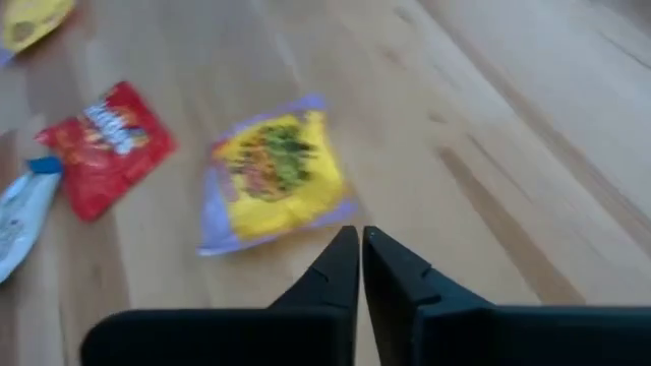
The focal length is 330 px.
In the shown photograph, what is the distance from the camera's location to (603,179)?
0.141m

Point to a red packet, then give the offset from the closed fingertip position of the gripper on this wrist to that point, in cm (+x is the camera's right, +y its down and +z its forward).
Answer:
(102, 147), offset (-15.5, -4.1, 9.7)

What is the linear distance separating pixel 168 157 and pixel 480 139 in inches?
7.02

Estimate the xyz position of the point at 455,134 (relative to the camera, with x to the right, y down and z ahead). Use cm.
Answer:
(6.1, -2.4, 16.4)

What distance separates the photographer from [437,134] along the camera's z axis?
0.166m

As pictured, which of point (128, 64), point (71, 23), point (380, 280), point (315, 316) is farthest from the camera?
point (71, 23)

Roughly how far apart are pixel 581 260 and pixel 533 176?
3.9 centimetres

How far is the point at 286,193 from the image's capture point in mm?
155

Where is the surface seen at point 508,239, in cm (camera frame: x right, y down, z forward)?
(7.6, 2.4, 14.2)

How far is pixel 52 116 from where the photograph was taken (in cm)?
24.3

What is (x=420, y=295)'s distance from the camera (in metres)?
0.062

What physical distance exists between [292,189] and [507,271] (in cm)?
10.0

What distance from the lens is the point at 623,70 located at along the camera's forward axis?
0.154m

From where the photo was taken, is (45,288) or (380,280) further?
(45,288)

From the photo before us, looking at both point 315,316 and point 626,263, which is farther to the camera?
point 626,263

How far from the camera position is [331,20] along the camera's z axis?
0.683 ft

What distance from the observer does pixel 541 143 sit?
0.152 m

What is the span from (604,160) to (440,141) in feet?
0.227

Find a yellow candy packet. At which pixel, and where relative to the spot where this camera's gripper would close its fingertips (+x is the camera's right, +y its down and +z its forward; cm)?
[275, 174], offset (-3.8, -2.3, 5.0)
